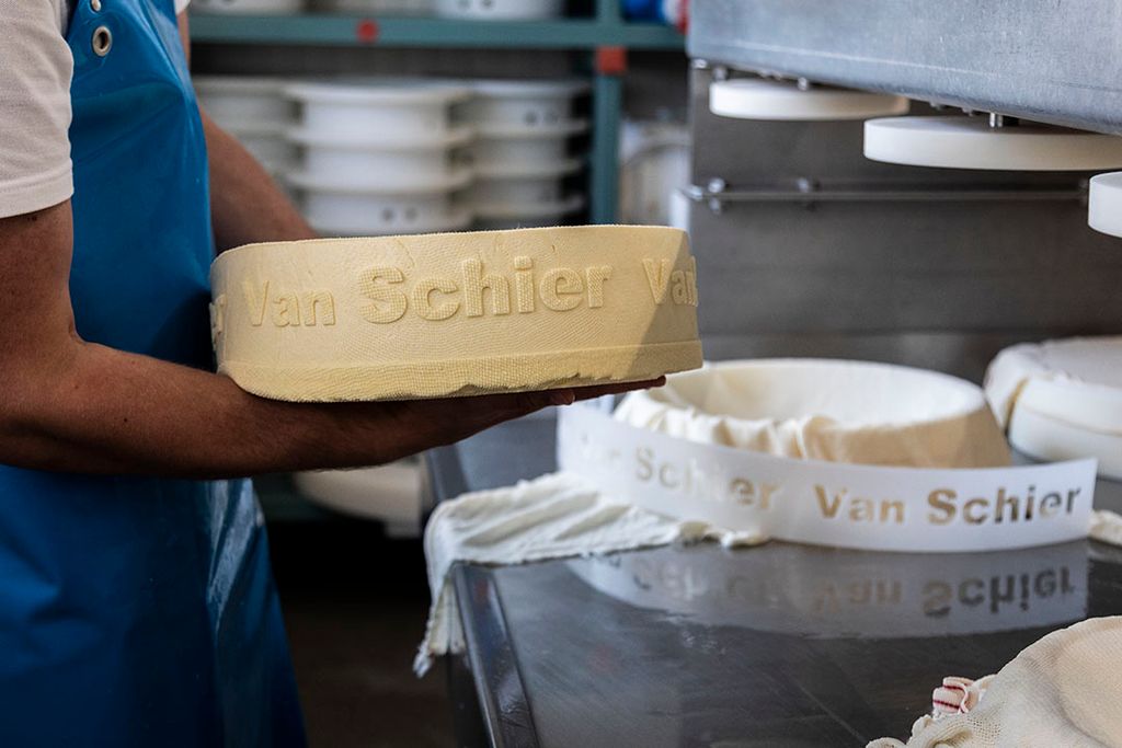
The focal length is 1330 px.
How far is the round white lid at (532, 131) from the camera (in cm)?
270.9
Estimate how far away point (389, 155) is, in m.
2.592
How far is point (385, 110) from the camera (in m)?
2.549
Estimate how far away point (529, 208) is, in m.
2.809
